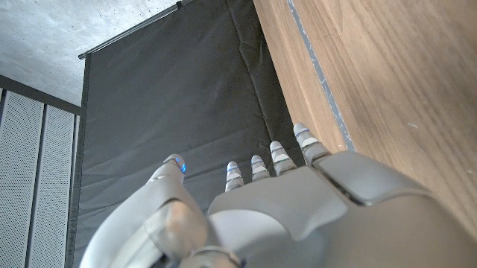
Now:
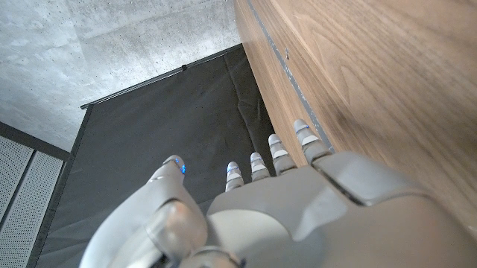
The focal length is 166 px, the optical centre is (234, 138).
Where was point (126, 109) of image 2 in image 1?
[125, 57]
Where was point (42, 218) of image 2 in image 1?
[70, 164]
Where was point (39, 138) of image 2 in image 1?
[45, 92]
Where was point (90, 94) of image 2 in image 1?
[84, 42]
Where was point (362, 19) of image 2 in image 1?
out of view
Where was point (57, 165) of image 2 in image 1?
[70, 119]
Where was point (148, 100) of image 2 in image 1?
[146, 47]
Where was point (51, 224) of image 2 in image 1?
[82, 165]
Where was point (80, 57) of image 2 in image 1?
out of view
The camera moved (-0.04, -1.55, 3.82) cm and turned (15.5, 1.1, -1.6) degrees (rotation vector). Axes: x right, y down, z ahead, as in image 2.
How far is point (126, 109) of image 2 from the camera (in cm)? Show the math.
Match in image 1: (125, 57)
Lens distortion: small, but non-square pixels can throw off triangulation
Estimated depth ≈ 82.4 cm
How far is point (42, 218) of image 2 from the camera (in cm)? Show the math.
Match in image 1: (70, 164)
Lens distortion: small, but non-square pixels can throw off triangulation
Estimated depth ≈ 109.0 cm
